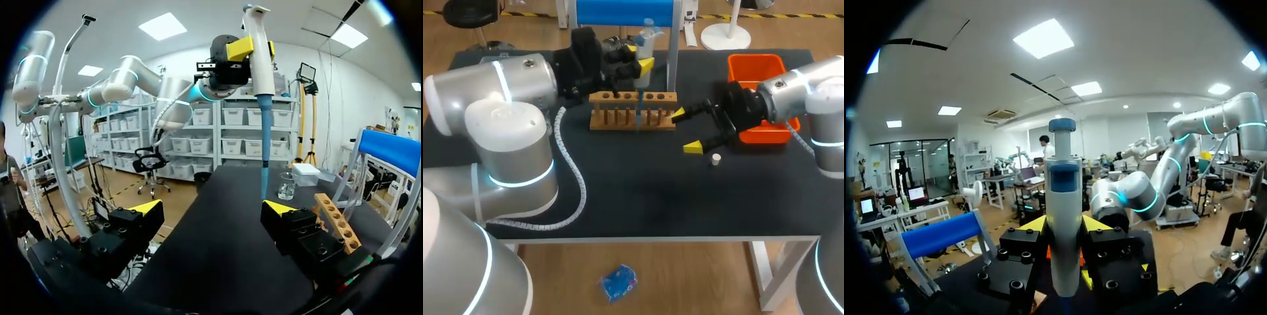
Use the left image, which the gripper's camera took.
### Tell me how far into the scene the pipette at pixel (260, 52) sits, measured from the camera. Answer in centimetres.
11.9 centimeters

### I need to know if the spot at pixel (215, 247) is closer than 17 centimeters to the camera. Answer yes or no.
no

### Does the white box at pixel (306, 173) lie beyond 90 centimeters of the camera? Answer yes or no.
no

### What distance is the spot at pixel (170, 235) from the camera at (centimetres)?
27.7 centimeters

